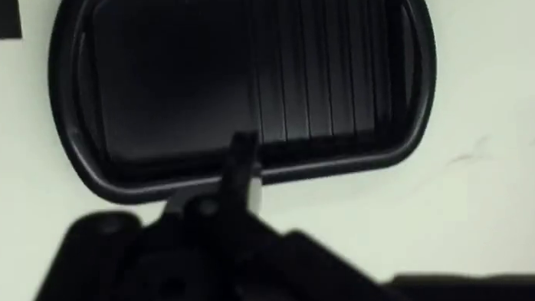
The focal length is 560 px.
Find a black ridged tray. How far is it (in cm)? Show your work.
Position in the image: (242, 65)
Endpoints: (49, 88), (435, 62)
Size in the image = sqrt((435 - 49)^2 + (88 - 62)^2) = 387 px
Physical size ≈ 26.8 cm
Depth = focal length * physical size / size in the image = 560 * 26.8 / 387 = 38.8 cm
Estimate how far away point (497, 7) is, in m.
0.454
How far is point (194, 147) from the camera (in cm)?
40.0
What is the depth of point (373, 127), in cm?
42.9
